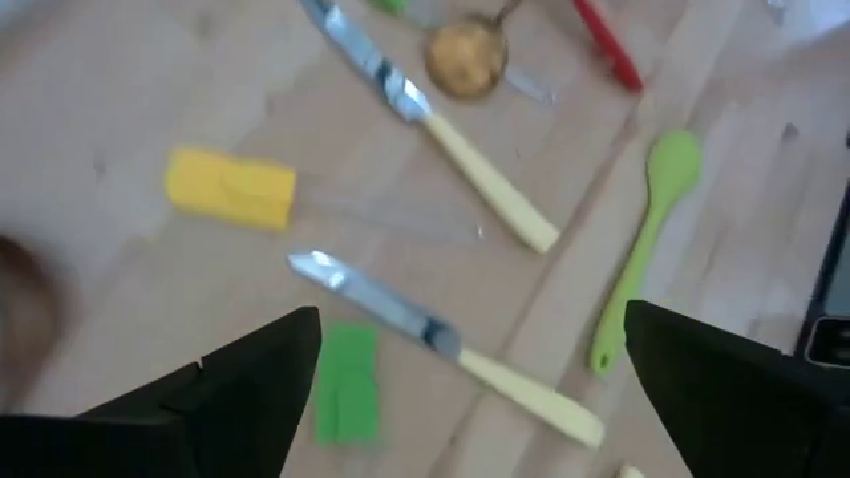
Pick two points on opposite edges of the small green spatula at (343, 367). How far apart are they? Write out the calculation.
True span ≈ 6.1 cm
Opposite edges: (342, 321), (346, 443)
Span in the image = √((346 − 342)² + (443 − 321)²) = 122 px
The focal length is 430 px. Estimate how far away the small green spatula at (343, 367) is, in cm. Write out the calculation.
Depth = focal length × true span ÷ span in the image = 430 × 6.1 ÷ 122 = 21.5 cm
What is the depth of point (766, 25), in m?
0.384
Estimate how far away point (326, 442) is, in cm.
21.4
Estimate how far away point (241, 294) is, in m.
0.211
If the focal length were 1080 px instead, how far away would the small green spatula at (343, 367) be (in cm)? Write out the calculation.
Depth = focal length × true span ÷ span in the image = 1080 × 6.1 ÷ 122 = 54.0 cm
